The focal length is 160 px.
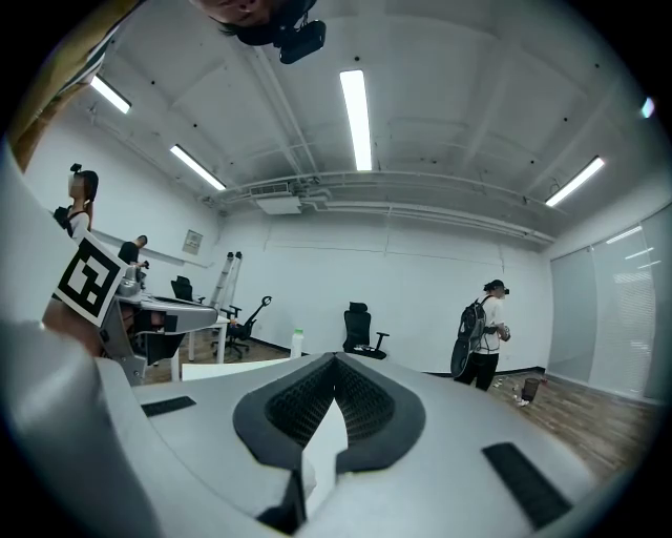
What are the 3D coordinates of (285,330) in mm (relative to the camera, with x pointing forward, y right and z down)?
(2782, -969, 1082)

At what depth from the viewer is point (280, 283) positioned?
3000mm

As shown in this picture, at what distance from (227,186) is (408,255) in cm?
414.9

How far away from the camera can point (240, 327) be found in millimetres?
2211

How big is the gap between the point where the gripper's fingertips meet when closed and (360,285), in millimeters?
2668

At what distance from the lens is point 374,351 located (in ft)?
7.21

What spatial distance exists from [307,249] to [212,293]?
252.6 centimetres

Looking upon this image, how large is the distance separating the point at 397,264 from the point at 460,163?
88.27 inches

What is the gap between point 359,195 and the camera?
2.88 metres

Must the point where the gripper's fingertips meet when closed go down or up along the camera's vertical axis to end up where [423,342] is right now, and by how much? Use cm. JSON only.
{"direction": "down", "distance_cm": 111.8}

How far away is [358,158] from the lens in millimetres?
1631

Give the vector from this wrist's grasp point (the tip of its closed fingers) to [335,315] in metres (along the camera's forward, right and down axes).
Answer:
(2.590, -0.020, 0.699)

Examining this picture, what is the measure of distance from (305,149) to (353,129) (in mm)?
1353

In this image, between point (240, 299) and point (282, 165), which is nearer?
point (282, 165)

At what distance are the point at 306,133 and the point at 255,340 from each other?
3.81 meters

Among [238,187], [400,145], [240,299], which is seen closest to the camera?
[400,145]

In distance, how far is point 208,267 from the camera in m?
3.44

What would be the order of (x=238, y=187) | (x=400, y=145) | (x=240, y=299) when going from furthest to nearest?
(x=240, y=299) → (x=238, y=187) → (x=400, y=145)

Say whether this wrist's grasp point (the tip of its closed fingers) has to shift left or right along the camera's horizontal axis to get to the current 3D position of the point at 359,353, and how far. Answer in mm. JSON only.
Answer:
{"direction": "right", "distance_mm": 325}

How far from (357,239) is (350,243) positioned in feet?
0.53

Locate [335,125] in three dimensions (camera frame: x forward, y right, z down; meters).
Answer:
(1.822, -0.023, -2.146)

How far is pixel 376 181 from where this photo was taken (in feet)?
8.12

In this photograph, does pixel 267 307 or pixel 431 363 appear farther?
pixel 267 307

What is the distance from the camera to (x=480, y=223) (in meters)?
2.15

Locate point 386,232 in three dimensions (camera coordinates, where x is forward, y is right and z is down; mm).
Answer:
(2858, 939, -749)

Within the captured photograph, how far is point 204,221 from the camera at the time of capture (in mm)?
3164

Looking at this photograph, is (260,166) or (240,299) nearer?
(260,166)
